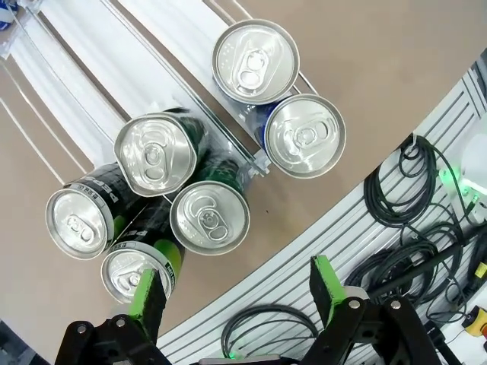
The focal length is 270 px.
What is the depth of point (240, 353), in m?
0.559
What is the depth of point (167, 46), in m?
0.262
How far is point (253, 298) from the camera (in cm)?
52.9
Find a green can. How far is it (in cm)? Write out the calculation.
Pixel: (210, 212)
Edge pixels: (187, 186), (247, 230)
Span in pixels = √((247 − 187)² + (230 − 186)²) = 74 px
Actual span ≈ 4.7 cm
Depth = focal length × actual span / span in pixels = 270 × 4.7 / 74 = 17.1 cm
